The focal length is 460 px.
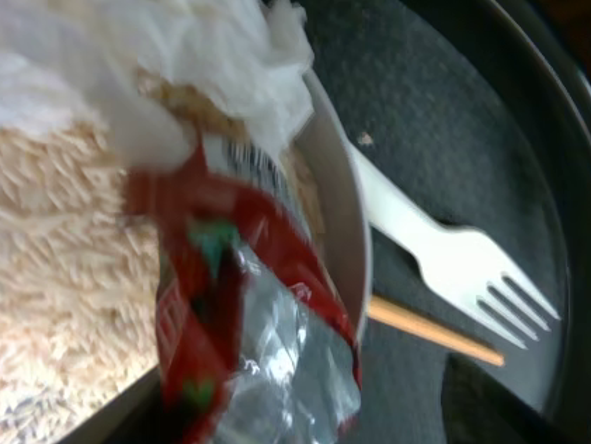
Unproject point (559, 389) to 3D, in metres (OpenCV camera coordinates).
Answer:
(0.111, 0.071, 0.185)

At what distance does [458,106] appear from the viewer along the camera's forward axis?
5.28 inches

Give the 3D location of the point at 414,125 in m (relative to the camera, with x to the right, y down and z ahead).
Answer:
(0.036, -0.029, 0.134)

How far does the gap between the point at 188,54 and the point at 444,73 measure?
83 millimetres

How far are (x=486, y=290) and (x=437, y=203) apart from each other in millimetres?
39

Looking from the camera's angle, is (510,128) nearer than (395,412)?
Yes

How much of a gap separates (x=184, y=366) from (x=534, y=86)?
0.395ft

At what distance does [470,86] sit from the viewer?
0.13m

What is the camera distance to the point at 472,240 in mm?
146

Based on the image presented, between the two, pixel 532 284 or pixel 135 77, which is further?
pixel 532 284

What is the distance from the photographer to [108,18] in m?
0.07

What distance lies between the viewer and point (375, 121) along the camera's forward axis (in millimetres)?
132

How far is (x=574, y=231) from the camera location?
0.511ft

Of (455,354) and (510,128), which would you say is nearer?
(510,128)

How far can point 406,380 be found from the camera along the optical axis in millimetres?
170

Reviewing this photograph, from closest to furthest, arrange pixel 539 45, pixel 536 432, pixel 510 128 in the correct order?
pixel 536 432
pixel 539 45
pixel 510 128

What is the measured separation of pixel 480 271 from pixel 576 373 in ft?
0.23

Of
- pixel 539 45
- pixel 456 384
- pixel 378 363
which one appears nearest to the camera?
pixel 456 384

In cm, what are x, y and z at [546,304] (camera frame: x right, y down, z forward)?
(9.6, 3.1, 16.9)

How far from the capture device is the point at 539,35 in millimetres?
117

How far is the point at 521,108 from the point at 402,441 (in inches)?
5.28

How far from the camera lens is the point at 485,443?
0.232 feet

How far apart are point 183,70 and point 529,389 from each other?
18.6cm
